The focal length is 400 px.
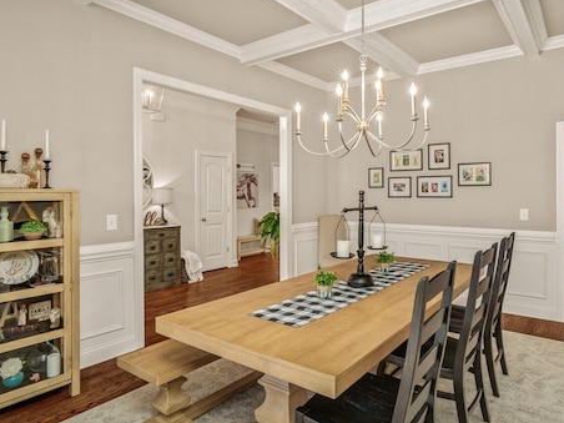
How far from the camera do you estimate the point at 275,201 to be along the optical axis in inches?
345

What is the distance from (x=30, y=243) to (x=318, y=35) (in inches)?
106

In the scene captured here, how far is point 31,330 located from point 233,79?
2.74 metres

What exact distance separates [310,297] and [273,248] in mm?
3666

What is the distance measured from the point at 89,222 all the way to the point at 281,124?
247 centimetres

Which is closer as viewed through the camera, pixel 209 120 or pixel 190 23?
pixel 190 23

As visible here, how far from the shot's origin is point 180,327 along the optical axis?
185 centimetres

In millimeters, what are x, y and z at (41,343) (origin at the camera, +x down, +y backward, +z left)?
(811, -2676, 1464)

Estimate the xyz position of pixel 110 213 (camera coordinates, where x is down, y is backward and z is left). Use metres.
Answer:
(0.01, -3.25, 1.30)

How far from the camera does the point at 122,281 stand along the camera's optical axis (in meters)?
3.33

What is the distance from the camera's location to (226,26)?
3577mm

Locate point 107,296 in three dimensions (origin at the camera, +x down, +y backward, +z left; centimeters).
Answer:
(64, -325, 131)

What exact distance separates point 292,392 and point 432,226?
3.29 m

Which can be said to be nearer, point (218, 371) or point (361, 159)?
point (218, 371)

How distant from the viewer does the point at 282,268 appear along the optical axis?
488 cm

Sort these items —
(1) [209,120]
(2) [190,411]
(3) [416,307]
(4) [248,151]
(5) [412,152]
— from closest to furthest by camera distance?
(3) [416,307]
(2) [190,411]
(5) [412,152]
(1) [209,120]
(4) [248,151]

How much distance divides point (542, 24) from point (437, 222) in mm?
2233

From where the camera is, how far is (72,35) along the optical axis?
3.00m

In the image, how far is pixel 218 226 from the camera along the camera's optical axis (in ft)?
23.5

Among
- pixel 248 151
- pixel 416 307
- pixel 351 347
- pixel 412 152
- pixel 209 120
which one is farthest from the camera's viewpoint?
pixel 248 151

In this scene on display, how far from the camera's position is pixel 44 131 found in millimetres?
2889

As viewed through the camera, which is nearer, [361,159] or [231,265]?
[361,159]

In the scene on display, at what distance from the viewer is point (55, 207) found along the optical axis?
2635mm
